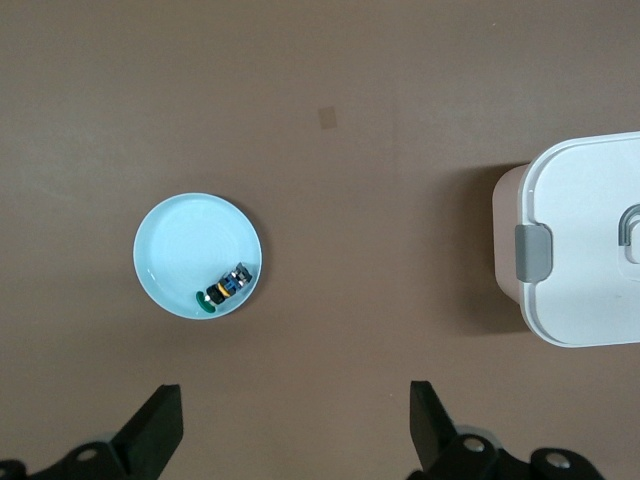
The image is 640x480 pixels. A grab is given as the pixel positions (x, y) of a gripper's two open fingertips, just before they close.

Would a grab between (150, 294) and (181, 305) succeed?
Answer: No

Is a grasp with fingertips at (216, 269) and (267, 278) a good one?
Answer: Yes

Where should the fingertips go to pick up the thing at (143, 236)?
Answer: [[211, 277], [234, 315]]

